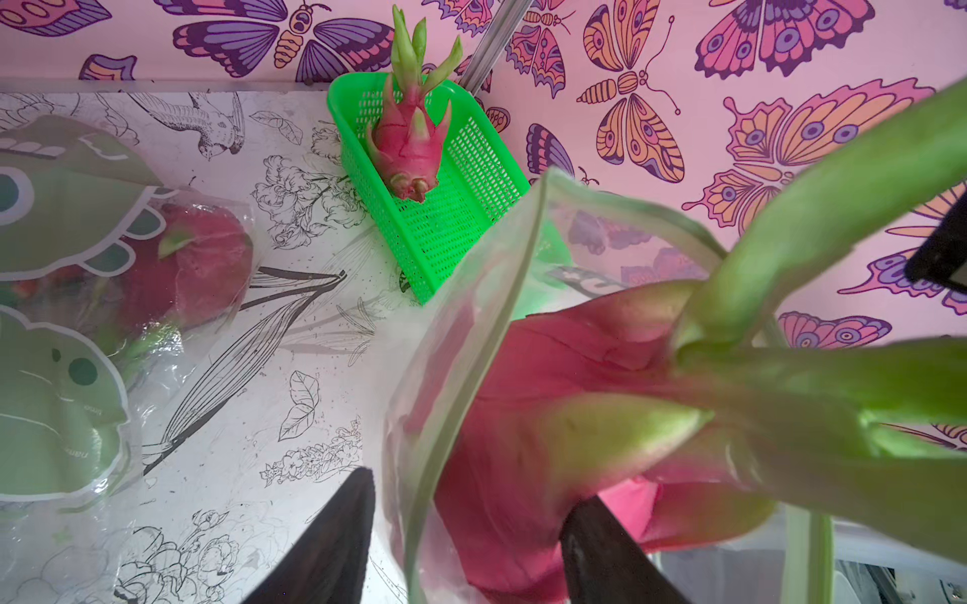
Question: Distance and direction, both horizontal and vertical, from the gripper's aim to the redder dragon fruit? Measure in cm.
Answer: 8.3cm left, 5.6cm up.

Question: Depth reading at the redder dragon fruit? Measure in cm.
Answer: 44.9cm.

